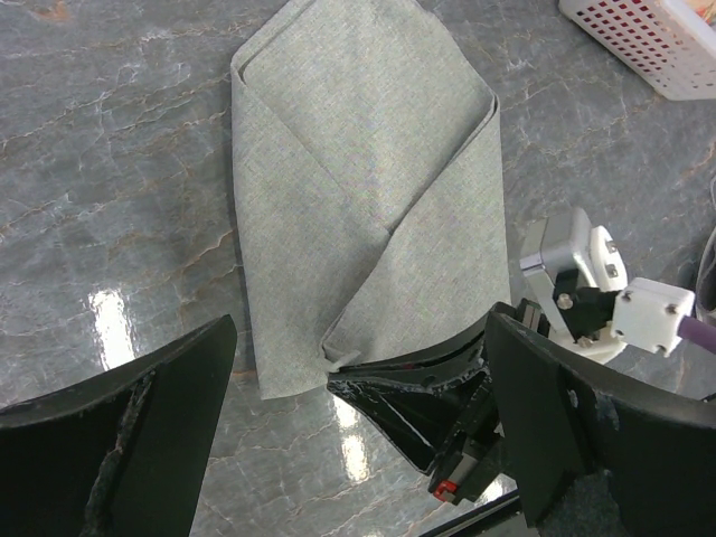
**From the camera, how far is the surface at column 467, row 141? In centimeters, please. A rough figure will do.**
39 centimeters

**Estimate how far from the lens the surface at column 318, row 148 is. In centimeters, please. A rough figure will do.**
34 centimeters

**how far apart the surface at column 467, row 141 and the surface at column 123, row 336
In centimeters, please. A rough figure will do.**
31 centimeters

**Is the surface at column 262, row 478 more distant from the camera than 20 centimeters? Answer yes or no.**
Yes

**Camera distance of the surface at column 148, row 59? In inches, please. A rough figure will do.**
12 inches

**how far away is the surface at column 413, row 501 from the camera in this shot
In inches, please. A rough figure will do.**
15 inches

